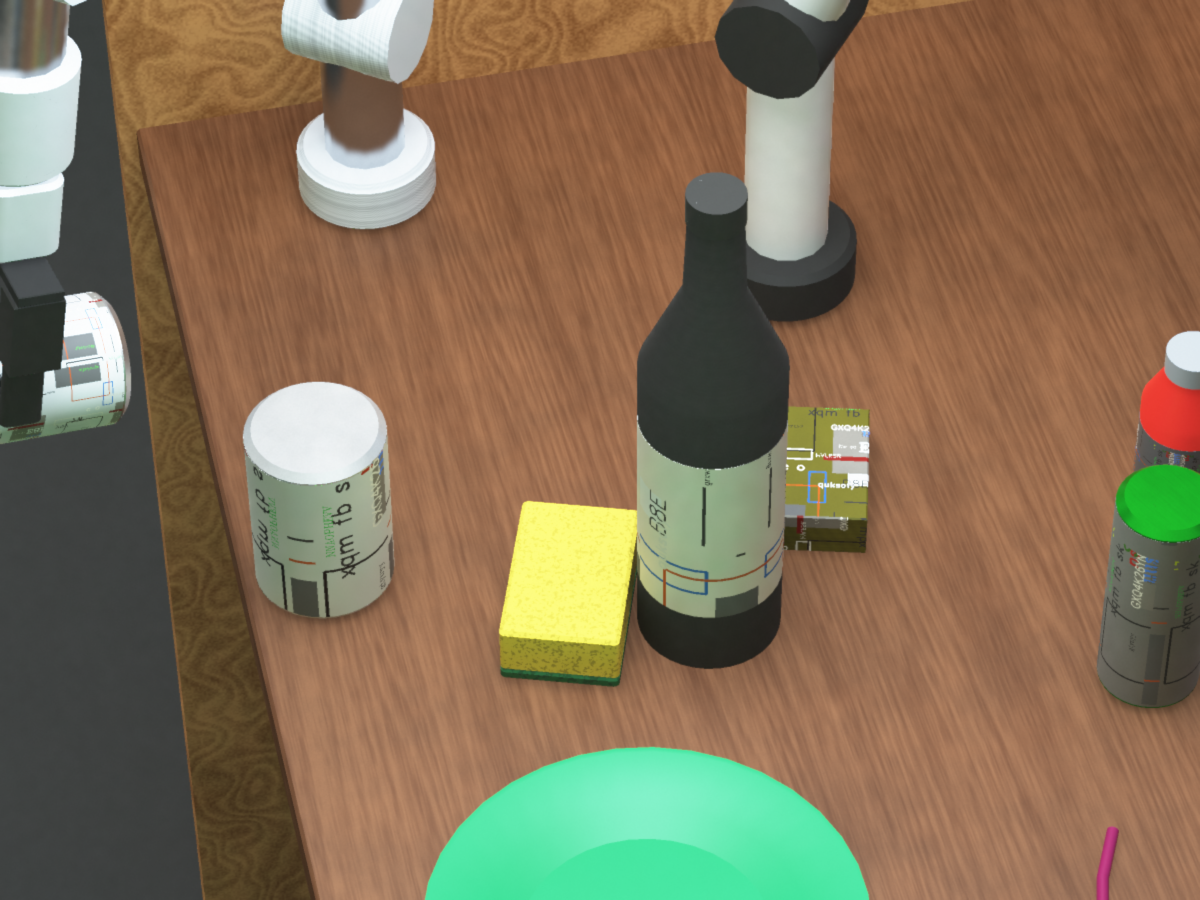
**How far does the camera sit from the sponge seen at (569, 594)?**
The sponge seen at (569, 594) sits about 7.5ft away.

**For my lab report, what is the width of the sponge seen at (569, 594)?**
It's about 0.2ft across.

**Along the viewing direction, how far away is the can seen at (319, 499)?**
Estimated at 7.4ft.

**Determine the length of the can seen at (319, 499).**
About 0.4ft, I think.

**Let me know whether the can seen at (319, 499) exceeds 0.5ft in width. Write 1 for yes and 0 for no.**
0

